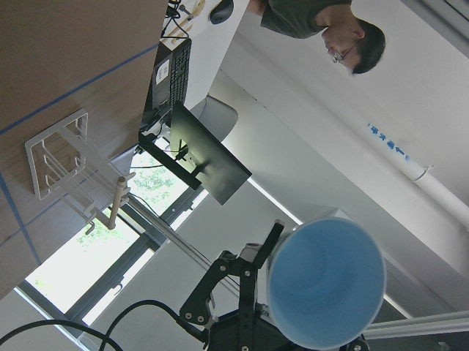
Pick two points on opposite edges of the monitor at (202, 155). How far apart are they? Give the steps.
Actual size: about 31.6 cm
Edges: (171, 124), (236, 189)
Size in the image = sqrt((236 - 171)^2 + (189 - 124)^2) = 92 px
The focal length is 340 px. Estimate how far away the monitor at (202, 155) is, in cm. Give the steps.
Depth = focal length * actual size / size in the image = 340 * 31.6 / 92 = 116.8 cm
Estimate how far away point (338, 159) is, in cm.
239.2
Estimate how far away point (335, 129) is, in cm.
249.5
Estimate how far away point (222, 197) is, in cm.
136.4
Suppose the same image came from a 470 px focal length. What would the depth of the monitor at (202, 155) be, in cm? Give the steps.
Depth = focal length * actual size / size in the image = 470 * 31.6 / 92 = 161.4 cm
